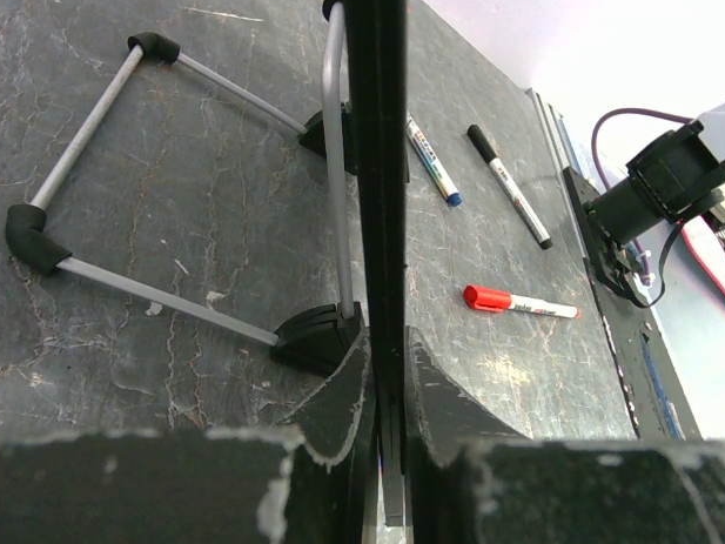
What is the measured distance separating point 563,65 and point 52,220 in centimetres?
75.5

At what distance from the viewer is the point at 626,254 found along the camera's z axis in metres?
0.57

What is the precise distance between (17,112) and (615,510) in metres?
0.24

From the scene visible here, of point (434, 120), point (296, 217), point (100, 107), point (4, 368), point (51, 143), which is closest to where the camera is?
point (4, 368)

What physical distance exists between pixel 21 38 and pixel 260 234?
0.423 ft

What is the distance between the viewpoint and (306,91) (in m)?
0.35

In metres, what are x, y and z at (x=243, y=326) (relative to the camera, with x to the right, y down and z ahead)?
(-0.048, 0.022, 0.214)

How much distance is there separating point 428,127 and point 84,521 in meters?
0.45

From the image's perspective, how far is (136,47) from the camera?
0.872 feet

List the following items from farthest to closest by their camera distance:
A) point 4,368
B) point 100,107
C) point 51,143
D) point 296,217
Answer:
1. point 296,217
2. point 100,107
3. point 51,143
4. point 4,368

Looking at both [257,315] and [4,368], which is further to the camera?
[257,315]

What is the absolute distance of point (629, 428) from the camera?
372 millimetres

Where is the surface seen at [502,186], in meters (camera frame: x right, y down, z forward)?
(0.133, -0.081, 0.475)

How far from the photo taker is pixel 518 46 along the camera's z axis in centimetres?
73.0

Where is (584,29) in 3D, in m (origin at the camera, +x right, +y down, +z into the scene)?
(0.321, -0.350, 0.709)

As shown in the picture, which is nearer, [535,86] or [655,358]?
[655,358]

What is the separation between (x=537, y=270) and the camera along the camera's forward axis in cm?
42.4

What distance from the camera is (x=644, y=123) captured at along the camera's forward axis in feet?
2.70

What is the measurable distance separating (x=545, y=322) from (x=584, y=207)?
0.26 metres

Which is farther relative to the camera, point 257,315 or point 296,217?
point 296,217

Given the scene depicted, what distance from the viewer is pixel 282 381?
21.2 cm

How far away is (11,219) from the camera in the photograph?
7.09 inches

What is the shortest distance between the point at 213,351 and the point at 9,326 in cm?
6.5
